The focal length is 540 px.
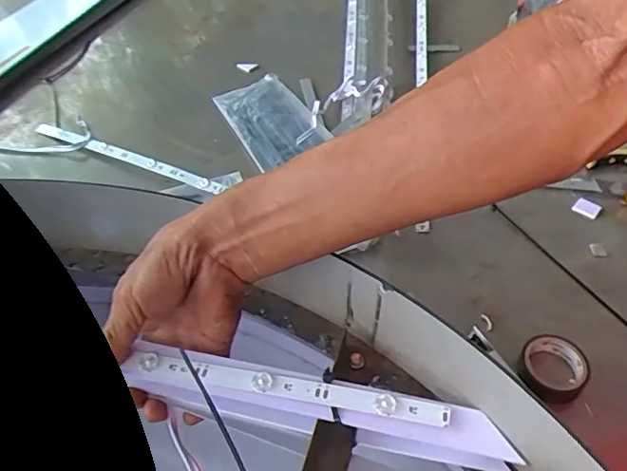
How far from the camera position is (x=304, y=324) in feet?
1.32

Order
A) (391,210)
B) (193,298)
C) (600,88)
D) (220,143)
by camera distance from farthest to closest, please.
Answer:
(220,143) > (193,298) > (391,210) > (600,88)

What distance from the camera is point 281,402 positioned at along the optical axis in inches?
13.07

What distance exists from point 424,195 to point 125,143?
1.543 feet

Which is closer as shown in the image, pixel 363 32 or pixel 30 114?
pixel 30 114

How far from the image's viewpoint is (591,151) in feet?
0.91

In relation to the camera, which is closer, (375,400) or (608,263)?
(375,400)

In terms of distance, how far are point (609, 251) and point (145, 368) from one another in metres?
0.46

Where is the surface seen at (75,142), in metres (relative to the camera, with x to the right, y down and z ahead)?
(-0.292, -0.114, 0.660)

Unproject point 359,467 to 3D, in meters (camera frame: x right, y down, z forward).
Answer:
(0.029, 0.146, 0.337)

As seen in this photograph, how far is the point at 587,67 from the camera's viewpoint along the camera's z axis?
263 mm

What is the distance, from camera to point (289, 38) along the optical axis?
2.763 feet

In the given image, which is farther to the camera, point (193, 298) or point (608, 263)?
point (608, 263)

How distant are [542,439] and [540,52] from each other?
20.2 cm

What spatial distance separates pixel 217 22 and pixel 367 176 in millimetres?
657

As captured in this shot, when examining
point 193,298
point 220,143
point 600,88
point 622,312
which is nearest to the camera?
point 600,88

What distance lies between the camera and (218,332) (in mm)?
354

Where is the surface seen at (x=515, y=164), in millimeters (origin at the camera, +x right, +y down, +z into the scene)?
(106, -37, 282)

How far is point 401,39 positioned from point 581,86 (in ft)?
1.97

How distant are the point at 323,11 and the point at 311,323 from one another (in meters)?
0.65

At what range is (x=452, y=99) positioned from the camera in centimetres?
29.0

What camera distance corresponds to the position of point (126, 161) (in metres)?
0.64

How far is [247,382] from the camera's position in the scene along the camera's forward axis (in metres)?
0.34
